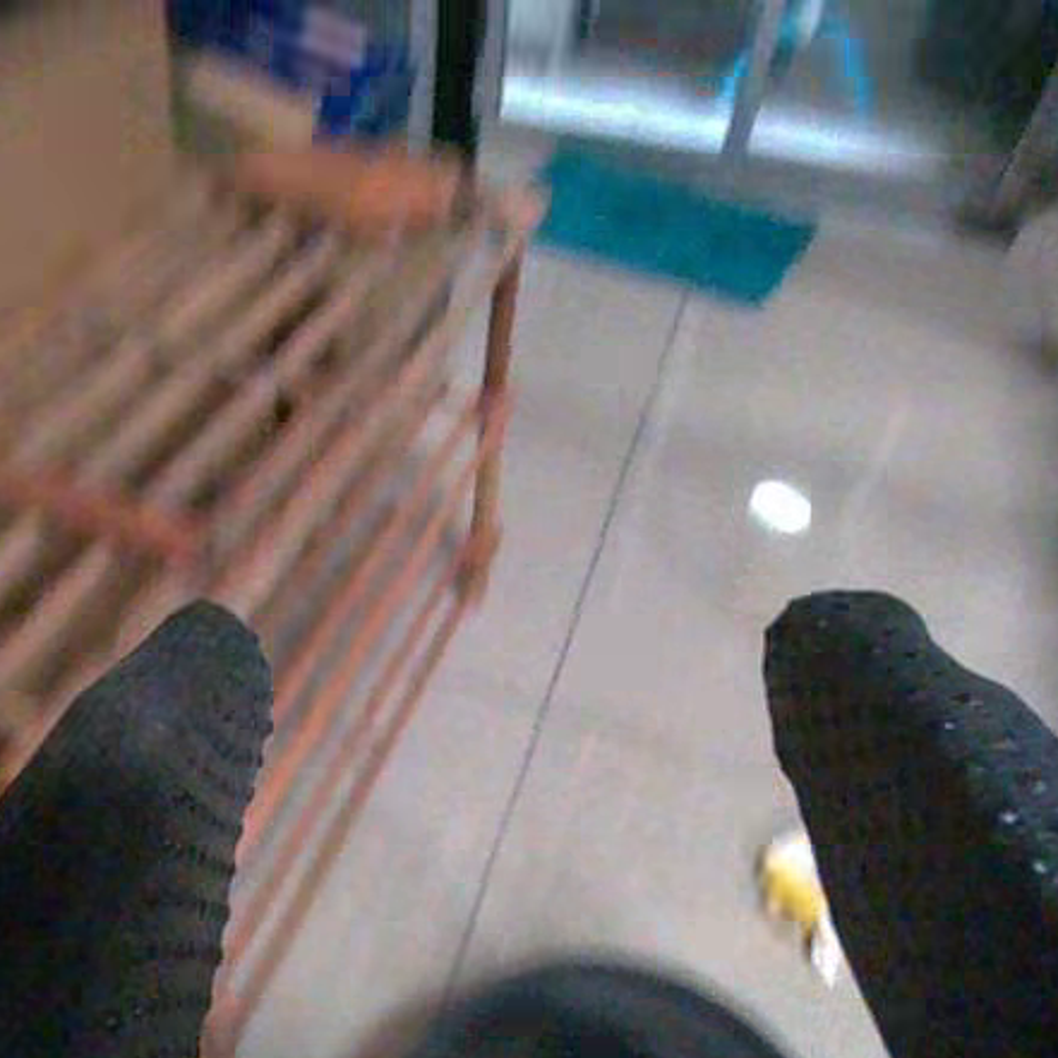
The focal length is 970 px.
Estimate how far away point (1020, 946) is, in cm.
6.0
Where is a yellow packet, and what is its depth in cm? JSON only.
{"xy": [792, 886], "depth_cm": 78.4}
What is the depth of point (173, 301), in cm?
61.2
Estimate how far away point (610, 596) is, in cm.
100.2
